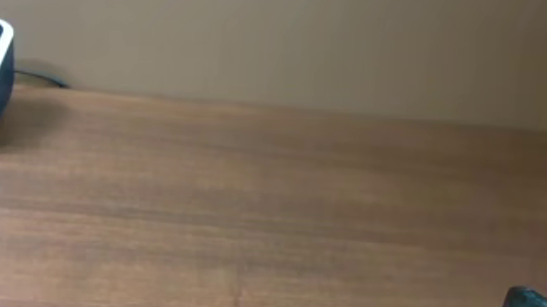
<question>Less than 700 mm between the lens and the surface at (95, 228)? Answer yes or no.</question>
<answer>yes</answer>
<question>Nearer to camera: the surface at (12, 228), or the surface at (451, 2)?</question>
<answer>the surface at (12, 228)</answer>
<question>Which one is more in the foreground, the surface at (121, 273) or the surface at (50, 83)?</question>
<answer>the surface at (121, 273)</answer>
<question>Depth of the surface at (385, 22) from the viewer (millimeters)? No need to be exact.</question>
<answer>approximately 627 mm</answer>
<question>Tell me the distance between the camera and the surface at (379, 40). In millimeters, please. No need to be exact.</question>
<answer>approximately 638 mm</answer>
